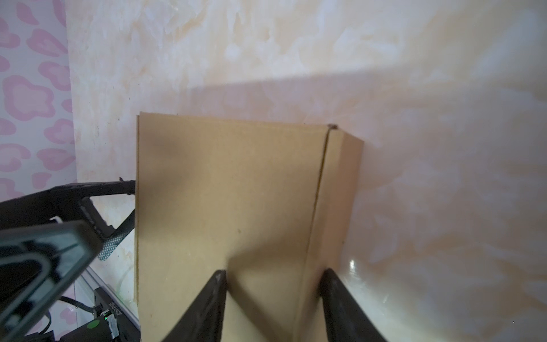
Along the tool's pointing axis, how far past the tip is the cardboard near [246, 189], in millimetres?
It's 13 millimetres.

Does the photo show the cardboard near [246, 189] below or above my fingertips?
The cardboard near [246, 189] appears above the fingertips in the photo.

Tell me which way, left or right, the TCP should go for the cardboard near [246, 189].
Left, I think.

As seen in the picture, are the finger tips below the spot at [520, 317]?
No.

